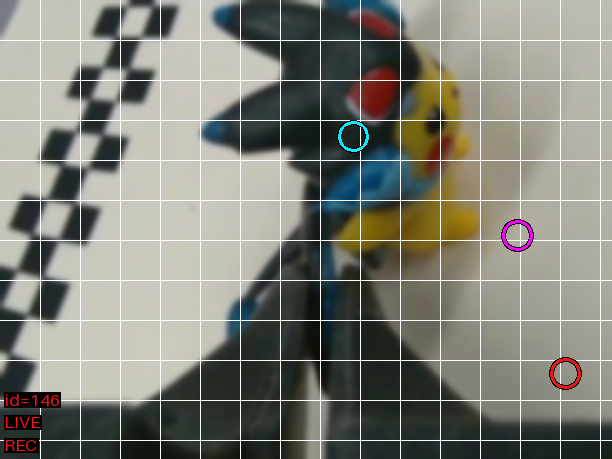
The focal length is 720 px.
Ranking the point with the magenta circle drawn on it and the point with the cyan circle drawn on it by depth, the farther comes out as the point with the magenta circle drawn on it.
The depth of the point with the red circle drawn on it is 13.8 cm.
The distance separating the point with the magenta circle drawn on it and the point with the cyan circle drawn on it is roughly 5.1 cm.
